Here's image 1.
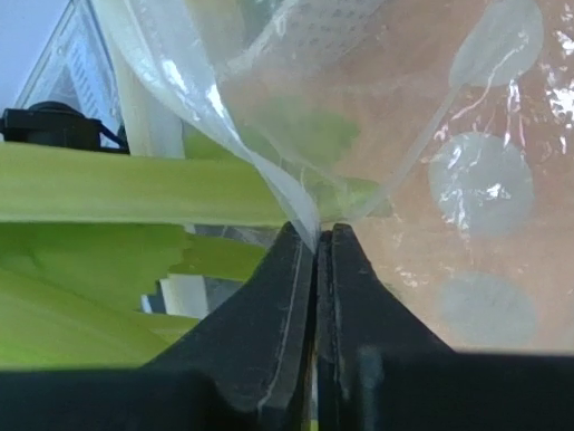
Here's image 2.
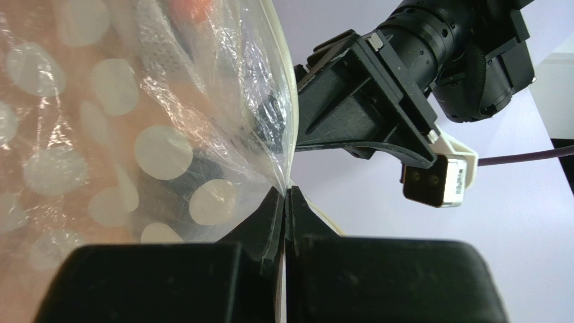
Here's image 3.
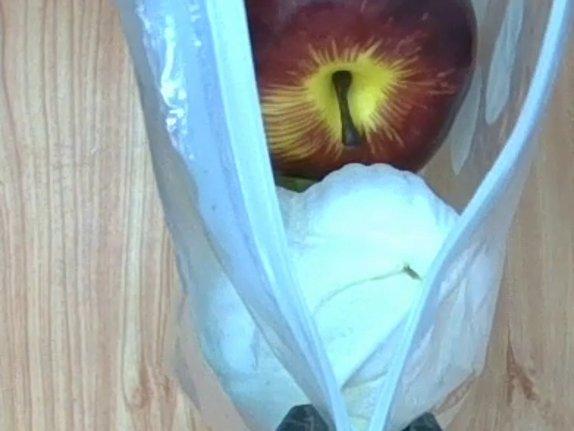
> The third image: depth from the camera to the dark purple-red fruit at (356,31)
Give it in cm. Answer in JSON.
{"result_cm": 18.2}
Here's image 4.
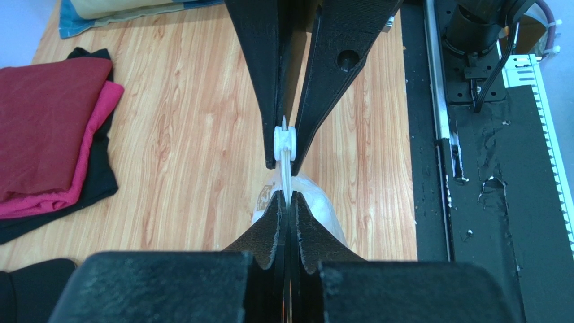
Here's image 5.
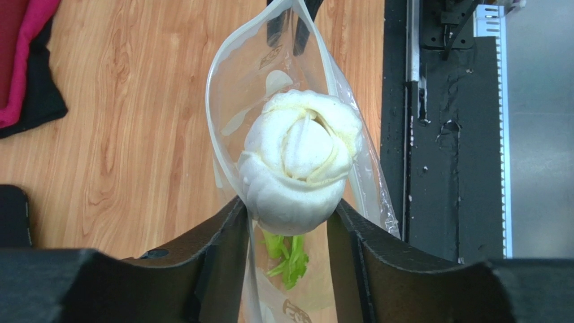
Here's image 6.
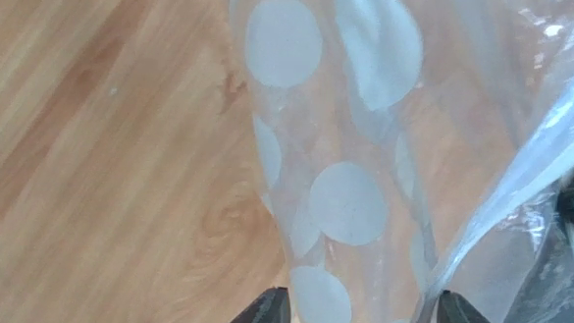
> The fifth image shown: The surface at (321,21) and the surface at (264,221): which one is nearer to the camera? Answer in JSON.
{"result": "surface at (264,221)"}
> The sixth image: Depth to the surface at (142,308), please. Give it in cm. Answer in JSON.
{"result_cm": 33.8}
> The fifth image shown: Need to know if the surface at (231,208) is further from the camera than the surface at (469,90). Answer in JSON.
{"result": false}
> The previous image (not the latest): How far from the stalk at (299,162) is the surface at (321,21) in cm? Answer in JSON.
{"result_cm": 36.9}
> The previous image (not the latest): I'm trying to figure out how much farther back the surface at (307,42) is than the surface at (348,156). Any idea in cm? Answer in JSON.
{"result_cm": 5.5}
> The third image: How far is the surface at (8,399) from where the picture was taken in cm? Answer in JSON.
{"result_cm": 34.8}
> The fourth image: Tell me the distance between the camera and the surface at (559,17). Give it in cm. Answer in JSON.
{"result_cm": 39.9}
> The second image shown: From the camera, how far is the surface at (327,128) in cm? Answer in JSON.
{"result_cm": 17.7}
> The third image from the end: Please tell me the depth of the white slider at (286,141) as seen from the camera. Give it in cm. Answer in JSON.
{"result_cm": 13.4}
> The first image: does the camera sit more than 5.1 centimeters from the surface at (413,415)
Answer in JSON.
{"result": false}
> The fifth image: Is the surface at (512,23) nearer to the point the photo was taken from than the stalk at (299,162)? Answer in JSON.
{"result": false}
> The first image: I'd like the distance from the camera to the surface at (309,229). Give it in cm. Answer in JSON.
{"result_cm": 14.1}
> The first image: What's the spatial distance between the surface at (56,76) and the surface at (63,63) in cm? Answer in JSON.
{"result_cm": 2.1}
